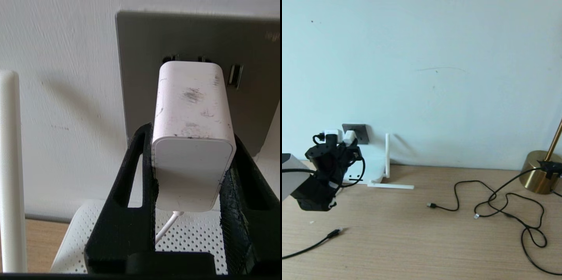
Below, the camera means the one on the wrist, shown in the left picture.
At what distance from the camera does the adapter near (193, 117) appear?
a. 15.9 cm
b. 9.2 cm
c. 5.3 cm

b

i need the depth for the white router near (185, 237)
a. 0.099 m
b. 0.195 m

b

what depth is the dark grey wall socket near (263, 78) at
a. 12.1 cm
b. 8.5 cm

a

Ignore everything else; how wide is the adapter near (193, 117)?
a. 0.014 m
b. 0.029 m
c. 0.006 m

b

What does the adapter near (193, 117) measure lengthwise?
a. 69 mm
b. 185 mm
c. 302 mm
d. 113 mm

a

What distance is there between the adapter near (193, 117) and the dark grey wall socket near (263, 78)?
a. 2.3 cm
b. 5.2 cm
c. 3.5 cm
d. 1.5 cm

b

